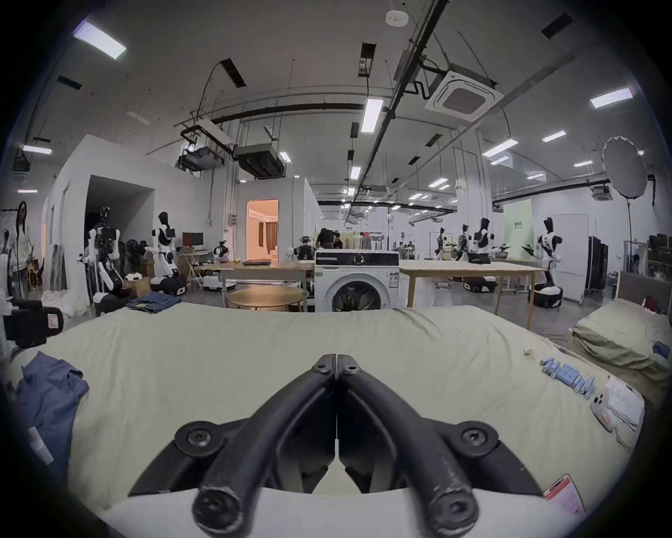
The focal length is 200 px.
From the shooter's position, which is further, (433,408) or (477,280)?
(477,280)

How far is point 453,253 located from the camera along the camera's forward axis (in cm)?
566.5

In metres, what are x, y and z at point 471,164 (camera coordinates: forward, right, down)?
(5.056, 4.545, -3.508)

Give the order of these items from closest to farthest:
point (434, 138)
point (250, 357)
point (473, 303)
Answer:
point (250, 357) < point (473, 303) < point (434, 138)

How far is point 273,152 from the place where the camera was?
4.70 meters

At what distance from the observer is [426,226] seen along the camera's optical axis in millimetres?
6964

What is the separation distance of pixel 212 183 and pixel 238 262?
17.288 feet

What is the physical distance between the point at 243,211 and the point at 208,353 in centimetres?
646.8

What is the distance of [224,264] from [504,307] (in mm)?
3836

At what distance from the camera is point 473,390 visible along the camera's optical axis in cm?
32.7

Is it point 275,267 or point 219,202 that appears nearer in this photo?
point 275,267

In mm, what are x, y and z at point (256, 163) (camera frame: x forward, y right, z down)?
(4744, -2191, -2942)

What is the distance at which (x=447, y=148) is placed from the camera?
5461 mm

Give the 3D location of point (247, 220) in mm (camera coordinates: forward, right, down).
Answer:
(6042, -2908, -1594)

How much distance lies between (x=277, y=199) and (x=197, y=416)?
21.221 feet

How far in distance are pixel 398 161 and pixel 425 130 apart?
8.611 ft

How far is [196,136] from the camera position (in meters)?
3.67

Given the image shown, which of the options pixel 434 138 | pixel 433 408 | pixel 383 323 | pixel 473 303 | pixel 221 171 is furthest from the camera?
pixel 434 138

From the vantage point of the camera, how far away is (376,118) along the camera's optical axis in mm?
3161

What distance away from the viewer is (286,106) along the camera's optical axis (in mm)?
3002

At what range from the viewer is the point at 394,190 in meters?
7.99

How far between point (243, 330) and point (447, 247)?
6652mm

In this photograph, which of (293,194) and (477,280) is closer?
(477,280)
